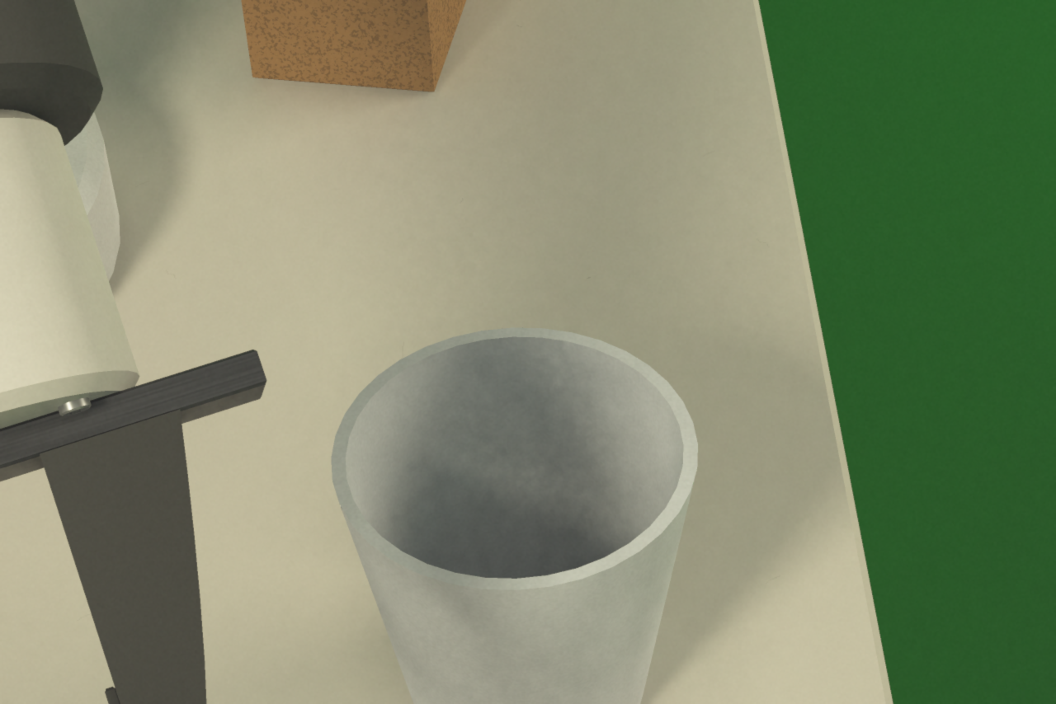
The cup at (517, 503) is how far from the camera? -> 21.3 inches, roughly.
Looking at this photo, is pixel (147, 304) or pixel (498, 572) farther from where the picture was taken? -> That would be pixel (147, 304).
Tell me whether pixel (517, 645) is closer to the camera than pixel (24, 240). Return a boolean. -> False
